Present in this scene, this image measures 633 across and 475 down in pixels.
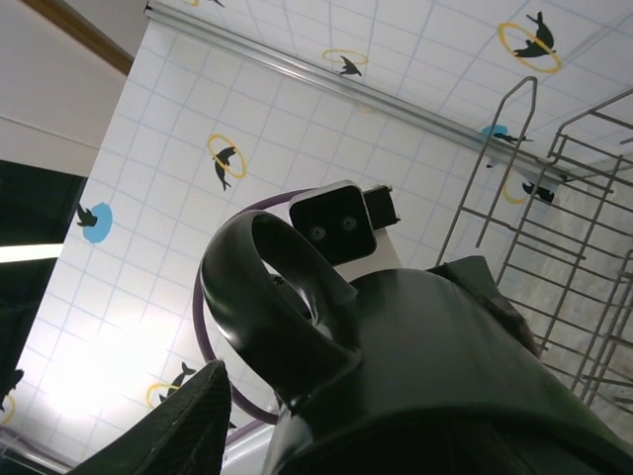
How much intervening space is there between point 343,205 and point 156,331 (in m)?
0.80

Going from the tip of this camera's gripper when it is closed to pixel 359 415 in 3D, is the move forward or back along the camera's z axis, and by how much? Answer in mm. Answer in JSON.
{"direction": "back", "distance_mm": 27}

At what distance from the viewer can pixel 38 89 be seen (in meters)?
1.85

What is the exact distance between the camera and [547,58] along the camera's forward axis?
0.49 m

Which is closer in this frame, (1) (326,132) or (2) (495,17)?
(2) (495,17)

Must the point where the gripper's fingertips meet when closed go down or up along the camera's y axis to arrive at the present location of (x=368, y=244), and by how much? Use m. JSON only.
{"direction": "up", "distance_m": 0.031}

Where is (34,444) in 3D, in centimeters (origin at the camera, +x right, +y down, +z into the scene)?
(-66.5, 48.0, 89.0)

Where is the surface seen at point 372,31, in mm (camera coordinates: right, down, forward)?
(80, -320, 594)

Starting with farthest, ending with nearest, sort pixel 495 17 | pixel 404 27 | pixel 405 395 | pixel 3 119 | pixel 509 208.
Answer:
pixel 3 119 > pixel 509 208 > pixel 404 27 > pixel 495 17 > pixel 405 395

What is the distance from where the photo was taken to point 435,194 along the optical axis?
0.84 meters

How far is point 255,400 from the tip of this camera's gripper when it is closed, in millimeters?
826

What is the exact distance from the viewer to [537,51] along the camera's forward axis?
0.48m

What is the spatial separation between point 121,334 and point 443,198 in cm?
78.5

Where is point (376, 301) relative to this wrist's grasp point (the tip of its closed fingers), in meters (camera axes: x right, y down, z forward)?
(0.014, -0.017, 0.016)

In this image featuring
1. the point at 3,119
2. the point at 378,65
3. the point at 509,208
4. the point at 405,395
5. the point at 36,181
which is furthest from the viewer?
the point at 36,181

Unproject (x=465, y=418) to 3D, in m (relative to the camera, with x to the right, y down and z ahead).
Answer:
(0.026, 0.032, 0.068)

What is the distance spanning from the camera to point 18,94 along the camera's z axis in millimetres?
1765

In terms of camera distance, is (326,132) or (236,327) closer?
(236,327)

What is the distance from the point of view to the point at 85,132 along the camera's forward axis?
89.17 inches

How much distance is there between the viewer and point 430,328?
95 millimetres

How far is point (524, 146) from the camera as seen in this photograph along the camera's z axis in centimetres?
77.3

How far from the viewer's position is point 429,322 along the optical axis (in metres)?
0.10

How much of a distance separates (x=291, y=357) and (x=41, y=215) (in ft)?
11.40

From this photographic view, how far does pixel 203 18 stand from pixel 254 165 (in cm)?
32.5

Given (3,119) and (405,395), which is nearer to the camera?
(405,395)

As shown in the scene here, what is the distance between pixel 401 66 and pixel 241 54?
14.25 inches

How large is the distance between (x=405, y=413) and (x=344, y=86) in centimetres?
82.5
